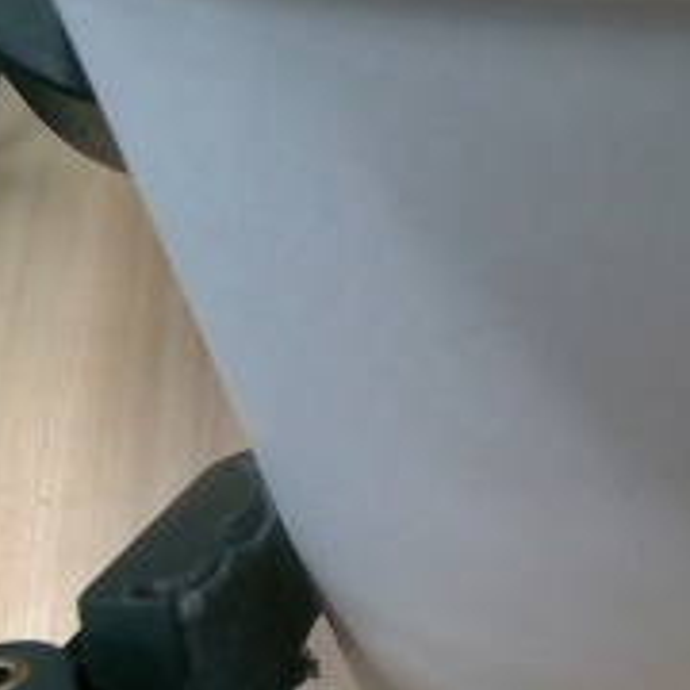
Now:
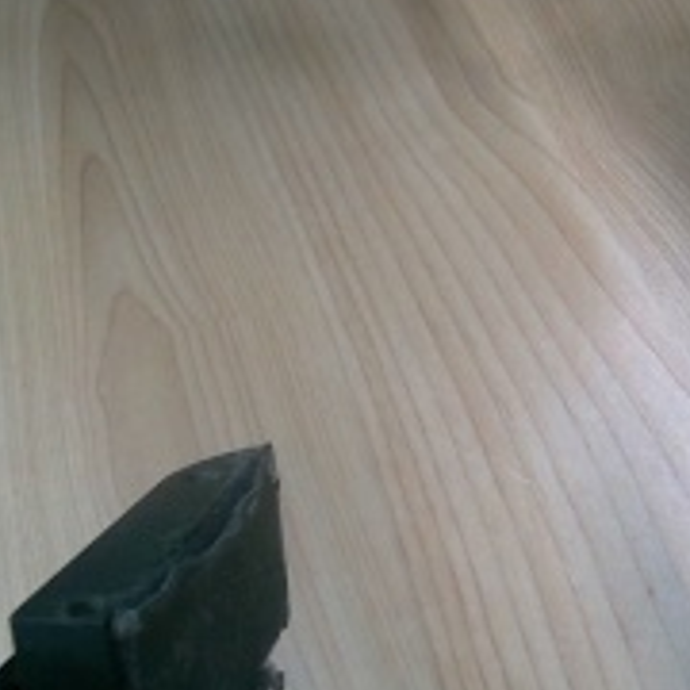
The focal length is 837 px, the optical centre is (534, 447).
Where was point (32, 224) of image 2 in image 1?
hidden
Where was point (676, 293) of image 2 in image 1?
out of view
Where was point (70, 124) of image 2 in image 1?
hidden
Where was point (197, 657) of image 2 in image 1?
on the gripper
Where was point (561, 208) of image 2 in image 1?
out of view
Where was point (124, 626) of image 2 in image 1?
on the gripper
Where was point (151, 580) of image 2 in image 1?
on the gripper
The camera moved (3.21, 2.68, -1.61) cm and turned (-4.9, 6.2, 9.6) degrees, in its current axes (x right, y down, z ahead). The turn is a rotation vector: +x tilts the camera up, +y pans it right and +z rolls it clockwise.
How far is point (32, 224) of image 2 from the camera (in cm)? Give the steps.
In image 1: hidden, so can't triangulate
Depth ≈ 24.8 cm
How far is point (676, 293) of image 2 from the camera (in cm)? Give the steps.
In image 1: out of view, so can't triangulate
Depth ≈ 20.9 cm
